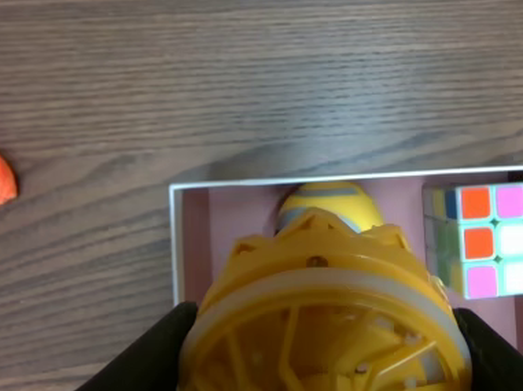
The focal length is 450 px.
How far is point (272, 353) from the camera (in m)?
0.070
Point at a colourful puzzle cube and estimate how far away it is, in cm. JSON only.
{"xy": [494, 222], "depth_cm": 22.2}
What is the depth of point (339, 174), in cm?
27.3
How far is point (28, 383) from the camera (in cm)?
25.0
